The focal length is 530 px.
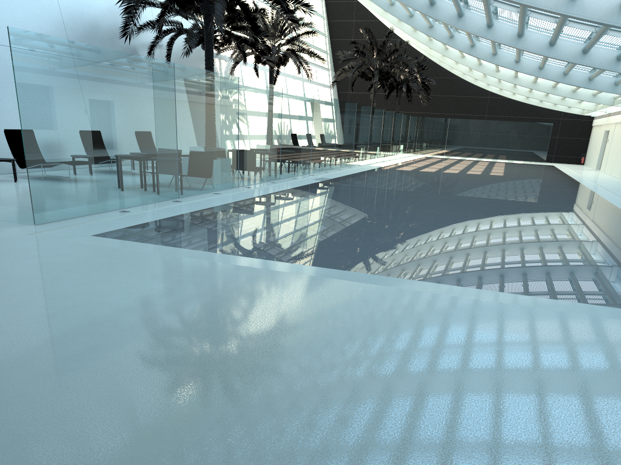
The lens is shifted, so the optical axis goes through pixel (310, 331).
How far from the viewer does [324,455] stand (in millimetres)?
2785

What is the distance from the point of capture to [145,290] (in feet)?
17.3

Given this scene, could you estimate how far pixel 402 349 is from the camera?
4.20 metres

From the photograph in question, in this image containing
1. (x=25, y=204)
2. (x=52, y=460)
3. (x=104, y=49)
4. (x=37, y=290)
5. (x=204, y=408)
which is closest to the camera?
(x=52, y=460)

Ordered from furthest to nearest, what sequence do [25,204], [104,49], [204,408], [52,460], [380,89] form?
[380,89]
[25,204]
[104,49]
[204,408]
[52,460]

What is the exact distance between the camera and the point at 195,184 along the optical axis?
12.0 metres

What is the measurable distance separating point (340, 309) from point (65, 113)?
6.03m

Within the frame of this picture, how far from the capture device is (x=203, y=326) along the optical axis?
4437 millimetres

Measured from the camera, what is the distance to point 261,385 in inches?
137

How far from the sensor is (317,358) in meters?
3.95

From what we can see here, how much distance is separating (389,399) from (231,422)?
1.03 meters

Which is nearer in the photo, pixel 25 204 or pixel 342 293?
pixel 342 293

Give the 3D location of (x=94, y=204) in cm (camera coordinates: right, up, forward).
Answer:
(-371, 217, 909)

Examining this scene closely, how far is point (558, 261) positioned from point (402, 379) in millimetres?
5167

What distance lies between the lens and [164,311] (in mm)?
4733

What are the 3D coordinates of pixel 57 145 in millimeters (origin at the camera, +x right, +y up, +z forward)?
(-3884, 2860, 8130)

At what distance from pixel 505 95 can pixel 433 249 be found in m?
35.4

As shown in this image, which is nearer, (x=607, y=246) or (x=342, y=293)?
(x=342, y=293)

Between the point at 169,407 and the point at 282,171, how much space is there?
14465 mm

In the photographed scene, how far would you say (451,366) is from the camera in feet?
12.9

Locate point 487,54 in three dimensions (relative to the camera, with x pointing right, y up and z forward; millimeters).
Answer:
(7220, 11274, 21520)

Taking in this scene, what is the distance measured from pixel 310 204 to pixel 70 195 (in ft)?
17.0

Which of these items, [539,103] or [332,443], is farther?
[539,103]
